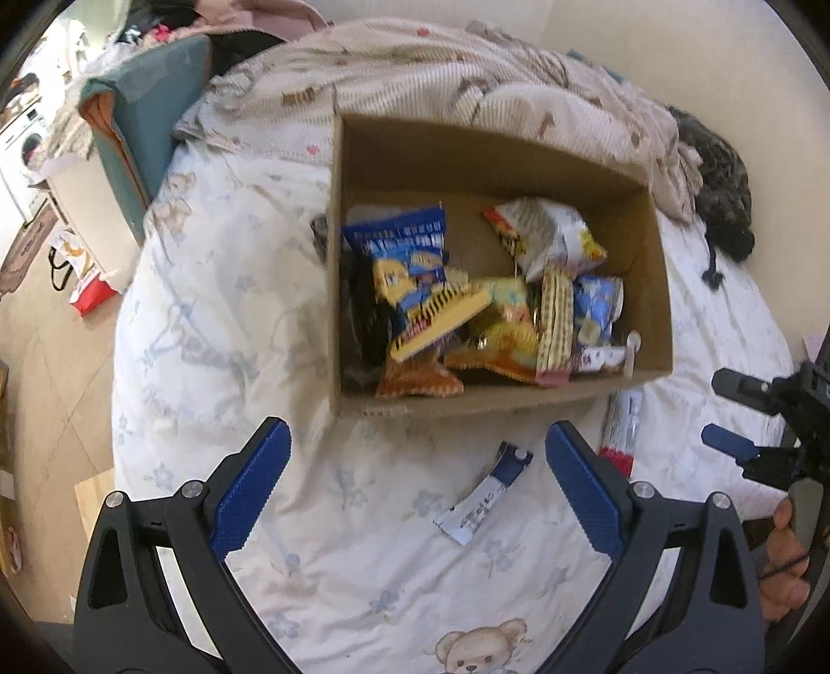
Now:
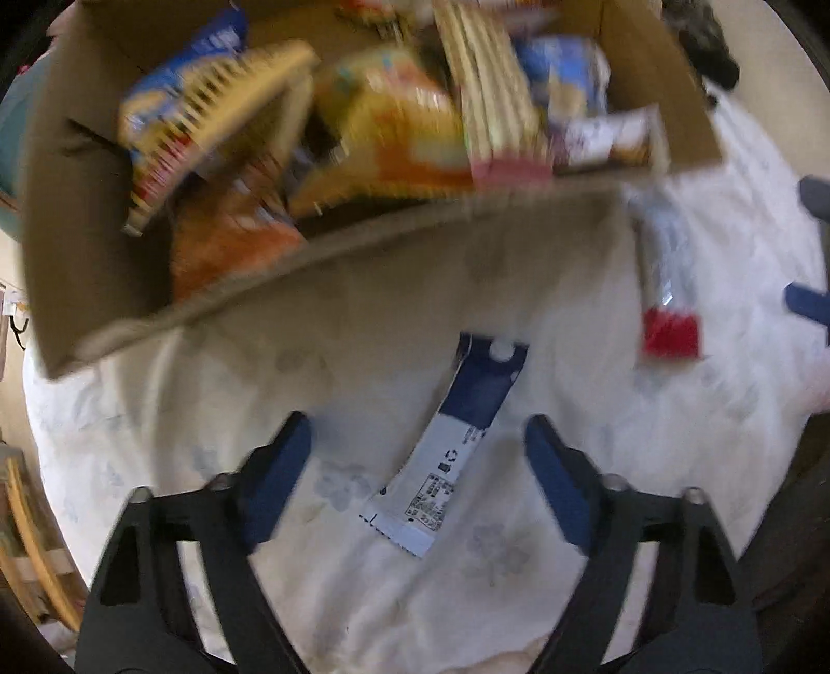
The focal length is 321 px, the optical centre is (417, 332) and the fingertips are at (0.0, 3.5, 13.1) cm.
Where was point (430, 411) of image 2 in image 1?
[481, 476]
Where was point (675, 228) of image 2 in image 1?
[634, 402]
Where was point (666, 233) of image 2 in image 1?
[628, 404]
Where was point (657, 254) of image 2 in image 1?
[618, 416]
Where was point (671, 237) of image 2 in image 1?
[630, 406]
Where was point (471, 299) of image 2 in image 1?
[511, 425]
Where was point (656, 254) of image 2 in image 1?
[617, 416]
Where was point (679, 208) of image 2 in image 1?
[643, 388]
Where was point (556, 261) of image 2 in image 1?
[557, 415]
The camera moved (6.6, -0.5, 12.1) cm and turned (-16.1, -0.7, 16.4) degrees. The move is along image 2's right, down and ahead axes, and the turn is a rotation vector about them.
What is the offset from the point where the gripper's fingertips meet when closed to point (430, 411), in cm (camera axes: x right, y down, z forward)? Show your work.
Same point in image 1: (481, 476)
Lens distortion: too large to triangulate
Estimated depth: about 12.3 cm
Right of the camera = (x - centre x) * depth / focal length = (430 - 417) * 12.3 / 321 = 0.5 cm
Down from the camera = (y - centre y) * depth / focal length = (411 - 332) * 12.3 / 321 = 3.0 cm
Offset = (right, down, depth) - fingertips = (0.5, 3.0, 12.3) - (0.0, 3.5, 13.1) = (0.5, -0.5, -0.8) cm
Between the fingers? yes
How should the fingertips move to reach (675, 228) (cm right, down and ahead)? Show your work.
Same point in image 1: (634, 402)
Lens distortion: too large to triangulate
Estimated depth: about 14.0 cm
Right of the camera: about 15.7 cm
Down from the camera: about -6.3 cm
Offset = (right, down, depth) - fingertips = (15.7, -6.3, 14.0) - (0.0, 3.5, 13.1) = (15.7, -9.8, 0.9) cm
Between the fingers? no
